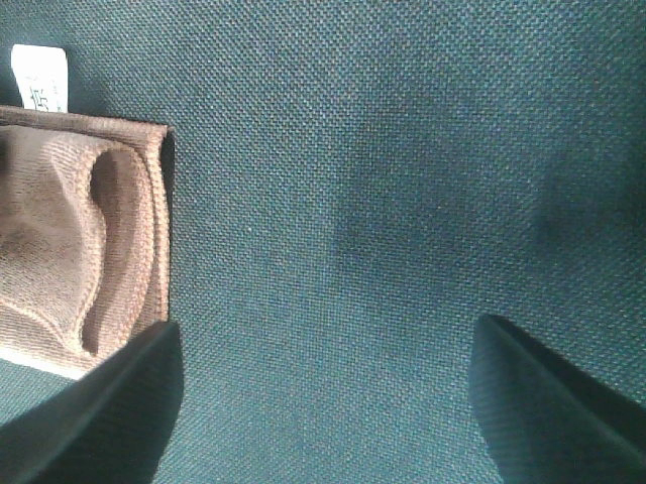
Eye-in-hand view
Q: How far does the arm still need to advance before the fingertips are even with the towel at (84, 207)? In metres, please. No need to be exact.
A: 0.07 metres or so.
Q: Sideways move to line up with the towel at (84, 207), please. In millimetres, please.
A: Estimate: 82 millimetres to the left.
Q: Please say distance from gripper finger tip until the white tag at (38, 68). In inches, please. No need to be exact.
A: 7 inches away.
